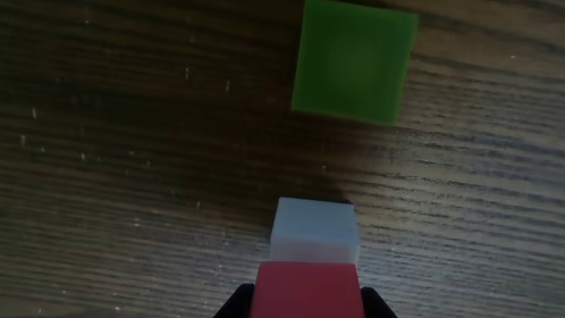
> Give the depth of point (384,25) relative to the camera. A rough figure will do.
8 centimeters
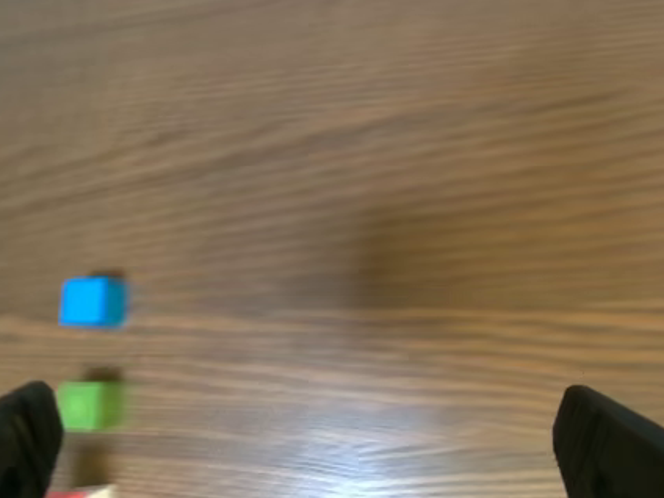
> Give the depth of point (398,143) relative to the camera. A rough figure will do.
33 centimeters
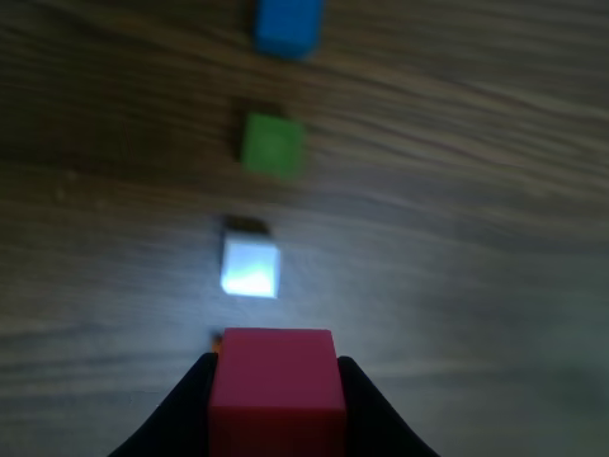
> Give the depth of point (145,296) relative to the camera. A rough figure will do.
22 centimeters
